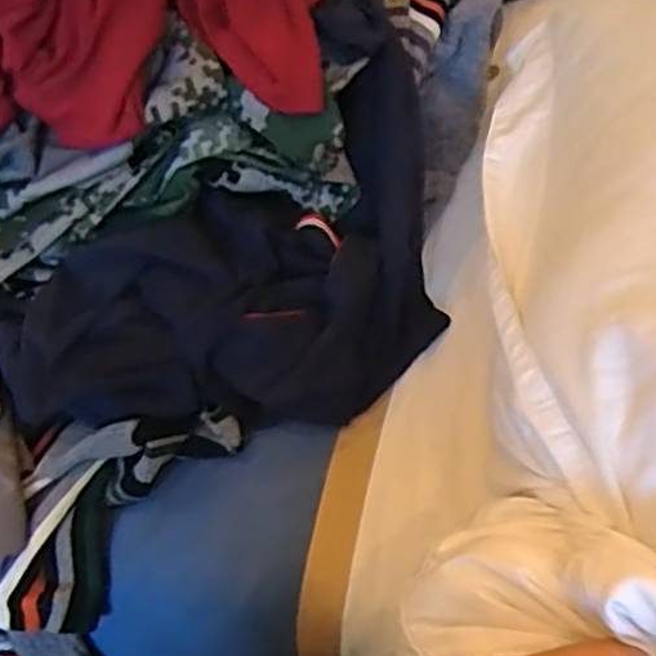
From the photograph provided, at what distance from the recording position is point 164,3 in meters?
0.54

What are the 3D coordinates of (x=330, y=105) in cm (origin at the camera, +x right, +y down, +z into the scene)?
(0.3, -14.3, 55.6)

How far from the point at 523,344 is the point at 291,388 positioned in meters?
0.19

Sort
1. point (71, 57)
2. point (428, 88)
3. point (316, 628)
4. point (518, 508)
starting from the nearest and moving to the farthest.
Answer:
1. point (518, 508)
2. point (316, 628)
3. point (71, 57)
4. point (428, 88)

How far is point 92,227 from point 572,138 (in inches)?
12.32

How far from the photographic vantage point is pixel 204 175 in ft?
1.86

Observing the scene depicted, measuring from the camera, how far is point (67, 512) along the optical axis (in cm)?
50.9

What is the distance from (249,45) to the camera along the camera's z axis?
0.55m

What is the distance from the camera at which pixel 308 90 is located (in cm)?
54.4

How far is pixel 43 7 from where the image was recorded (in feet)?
1.75

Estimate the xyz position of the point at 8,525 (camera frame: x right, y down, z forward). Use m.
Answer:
(-0.200, 0.125, 0.496)

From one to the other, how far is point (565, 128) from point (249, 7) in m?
0.22

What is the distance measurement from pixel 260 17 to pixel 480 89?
234 mm

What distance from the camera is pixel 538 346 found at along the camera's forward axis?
0.37m

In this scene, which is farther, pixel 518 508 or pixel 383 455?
pixel 383 455

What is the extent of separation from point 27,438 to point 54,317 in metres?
0.08

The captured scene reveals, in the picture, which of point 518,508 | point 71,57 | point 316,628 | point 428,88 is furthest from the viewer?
point 428,88

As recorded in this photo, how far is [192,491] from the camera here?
520 millimetres

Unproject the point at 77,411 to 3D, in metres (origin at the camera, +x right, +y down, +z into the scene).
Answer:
(-0.155, 0.054, 0.503)

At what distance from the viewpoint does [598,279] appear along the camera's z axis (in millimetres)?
366

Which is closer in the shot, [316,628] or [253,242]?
[316,628]

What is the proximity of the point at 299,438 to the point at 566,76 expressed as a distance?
1.019 ft
